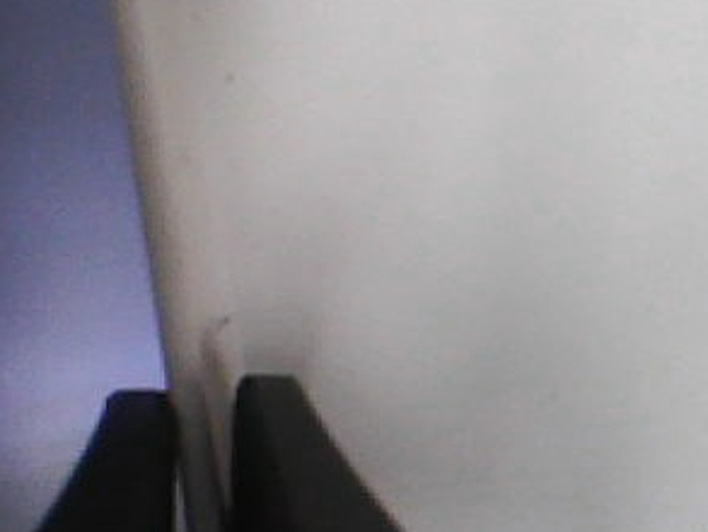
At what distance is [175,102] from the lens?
13.8 centimetres

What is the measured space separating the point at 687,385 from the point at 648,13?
1.87 inches

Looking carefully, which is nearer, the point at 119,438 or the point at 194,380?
the point at 119,438

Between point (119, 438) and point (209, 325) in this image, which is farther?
point (209, 325)

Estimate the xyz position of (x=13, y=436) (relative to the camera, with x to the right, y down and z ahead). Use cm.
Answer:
(-28.8, 14.6, 100.1)

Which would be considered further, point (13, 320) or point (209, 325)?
point (13, 320)

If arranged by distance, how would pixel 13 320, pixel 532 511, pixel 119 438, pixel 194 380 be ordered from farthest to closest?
pixel 13 320, pixel 532 511, pixel 194 380, pixel 119 438

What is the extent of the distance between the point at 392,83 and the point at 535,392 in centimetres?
4.3

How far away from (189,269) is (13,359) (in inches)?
35.86

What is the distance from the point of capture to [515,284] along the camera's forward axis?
0.155m

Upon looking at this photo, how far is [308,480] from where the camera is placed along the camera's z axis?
9.6 cm

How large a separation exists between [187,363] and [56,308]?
35.56 inches

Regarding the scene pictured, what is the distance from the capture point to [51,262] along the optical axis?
1011 mm

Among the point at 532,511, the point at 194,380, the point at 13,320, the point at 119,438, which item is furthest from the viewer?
the point at 13,320

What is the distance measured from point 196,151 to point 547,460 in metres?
0.059

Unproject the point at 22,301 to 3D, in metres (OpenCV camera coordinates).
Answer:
(-0.283, 0.032, 1.005)

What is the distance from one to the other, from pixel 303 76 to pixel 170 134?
1.7 cm

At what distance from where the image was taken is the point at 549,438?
157mm

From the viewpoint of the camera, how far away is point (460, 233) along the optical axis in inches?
5.94

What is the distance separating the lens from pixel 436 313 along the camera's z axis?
0.489ft

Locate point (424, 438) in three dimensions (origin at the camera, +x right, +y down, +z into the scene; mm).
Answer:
(8, 21, 149)

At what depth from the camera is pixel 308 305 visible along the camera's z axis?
14.1 cm

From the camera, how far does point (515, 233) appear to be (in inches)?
6.09
